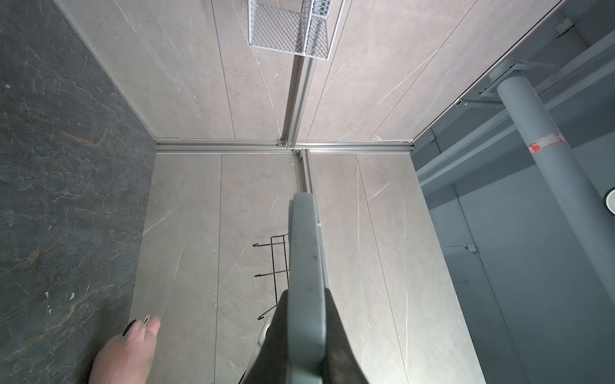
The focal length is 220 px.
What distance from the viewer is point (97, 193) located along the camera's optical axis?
40.0 centimetres

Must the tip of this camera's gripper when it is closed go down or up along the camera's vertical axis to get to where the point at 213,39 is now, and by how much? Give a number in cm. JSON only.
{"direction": "up", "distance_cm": 32.1}

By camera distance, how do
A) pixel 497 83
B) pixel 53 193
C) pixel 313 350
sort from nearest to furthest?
pixel 313 350 < pixel 53 193 < pixel 497 83

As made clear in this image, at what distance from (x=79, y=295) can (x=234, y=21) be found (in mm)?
523

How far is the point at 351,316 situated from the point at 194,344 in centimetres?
42.5

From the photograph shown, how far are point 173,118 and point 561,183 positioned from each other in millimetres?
2017

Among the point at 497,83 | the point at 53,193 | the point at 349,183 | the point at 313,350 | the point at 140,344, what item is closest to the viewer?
the point at 313,350

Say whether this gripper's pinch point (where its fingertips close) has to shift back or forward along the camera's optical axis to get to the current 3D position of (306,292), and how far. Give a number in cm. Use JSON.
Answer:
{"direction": "back", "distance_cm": 2.4}

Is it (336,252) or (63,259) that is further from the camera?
(336,252)

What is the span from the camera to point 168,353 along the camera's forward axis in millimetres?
522

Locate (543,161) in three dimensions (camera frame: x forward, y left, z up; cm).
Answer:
(136.5, -150.2, 12.2)

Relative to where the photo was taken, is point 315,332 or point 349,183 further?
point 349,183

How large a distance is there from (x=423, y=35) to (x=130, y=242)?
80.0 cm

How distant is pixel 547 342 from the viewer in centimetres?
206.3

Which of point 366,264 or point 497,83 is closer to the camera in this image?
point 366,264

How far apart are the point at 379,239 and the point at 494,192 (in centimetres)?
259.5

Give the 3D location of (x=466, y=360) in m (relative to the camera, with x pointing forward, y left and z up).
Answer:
(0.651, -0.481, -0.504)

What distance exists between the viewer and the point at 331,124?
2.403ft

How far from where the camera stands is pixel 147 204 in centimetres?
58.3

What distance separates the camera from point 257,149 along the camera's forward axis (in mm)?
761

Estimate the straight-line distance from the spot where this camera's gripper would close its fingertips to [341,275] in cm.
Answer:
62.7

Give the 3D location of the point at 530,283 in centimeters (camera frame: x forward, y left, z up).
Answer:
(218.1, -226.4, -95.9)

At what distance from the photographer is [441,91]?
657 millimetres

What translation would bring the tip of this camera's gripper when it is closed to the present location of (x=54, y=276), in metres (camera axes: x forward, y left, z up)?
(0.217, 0.365, -0.076)

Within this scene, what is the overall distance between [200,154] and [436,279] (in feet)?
2.935

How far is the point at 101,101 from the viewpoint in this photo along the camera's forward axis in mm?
417

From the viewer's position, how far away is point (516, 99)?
1.493 meters
